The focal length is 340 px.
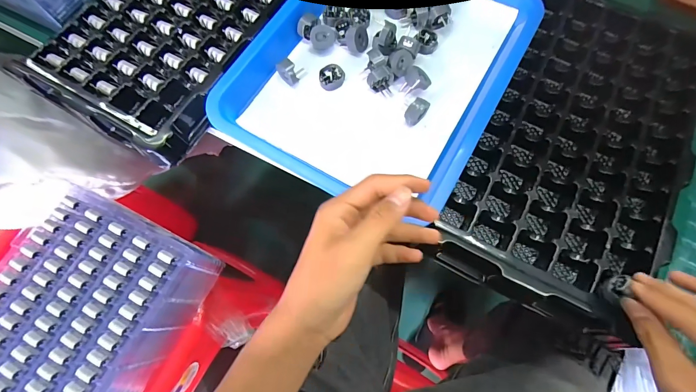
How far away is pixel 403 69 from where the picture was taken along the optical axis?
38.6 centimetres

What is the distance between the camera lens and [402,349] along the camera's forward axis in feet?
2.826

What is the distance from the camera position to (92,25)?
1.323 ft

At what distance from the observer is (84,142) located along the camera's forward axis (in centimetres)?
60.3

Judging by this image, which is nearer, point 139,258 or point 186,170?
point 139,258

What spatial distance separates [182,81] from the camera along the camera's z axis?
1.236ft

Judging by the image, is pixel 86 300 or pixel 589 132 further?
pixel 86 300

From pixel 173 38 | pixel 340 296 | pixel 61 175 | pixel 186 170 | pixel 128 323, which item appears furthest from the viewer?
pixel 186 170

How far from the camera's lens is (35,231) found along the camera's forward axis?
48.4 cm

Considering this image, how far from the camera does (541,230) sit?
340mm

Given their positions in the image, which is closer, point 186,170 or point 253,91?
point 253,91

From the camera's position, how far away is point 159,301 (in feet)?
1.487

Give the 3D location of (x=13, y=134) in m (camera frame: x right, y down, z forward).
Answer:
(-0.488, -0.089, 0.503)

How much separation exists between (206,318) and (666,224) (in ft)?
1.976

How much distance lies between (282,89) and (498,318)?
20.15 inches

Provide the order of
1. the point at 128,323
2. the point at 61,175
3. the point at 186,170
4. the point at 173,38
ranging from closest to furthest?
the point at 173,38 < the point at 128,323 < the point at 61,175 < the point at 186,170

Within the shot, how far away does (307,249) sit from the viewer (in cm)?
24.4

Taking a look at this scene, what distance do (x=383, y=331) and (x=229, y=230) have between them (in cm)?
70.6

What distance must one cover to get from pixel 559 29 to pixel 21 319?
2.436 feet

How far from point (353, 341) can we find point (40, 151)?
0.550m

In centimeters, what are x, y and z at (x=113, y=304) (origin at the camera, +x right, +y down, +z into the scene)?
(-30.5, 14.1, 44.7)

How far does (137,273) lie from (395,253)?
0.370 m

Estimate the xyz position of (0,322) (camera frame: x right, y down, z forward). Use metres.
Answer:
(-0.441, 0.161, 0.438)
